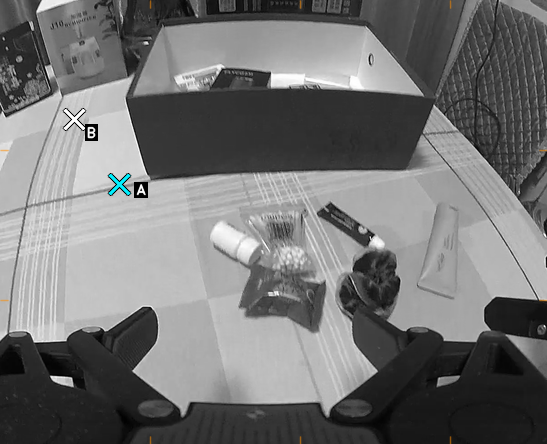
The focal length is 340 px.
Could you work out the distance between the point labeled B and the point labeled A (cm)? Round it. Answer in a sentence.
The point labeled B and the point labeled A sit about 19 cm from each other.
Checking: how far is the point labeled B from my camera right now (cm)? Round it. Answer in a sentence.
The point labeled B appears at a camera distance of 46 cm.
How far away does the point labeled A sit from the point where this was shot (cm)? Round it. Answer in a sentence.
The range from the camera to the point labeled A is 38 cm.
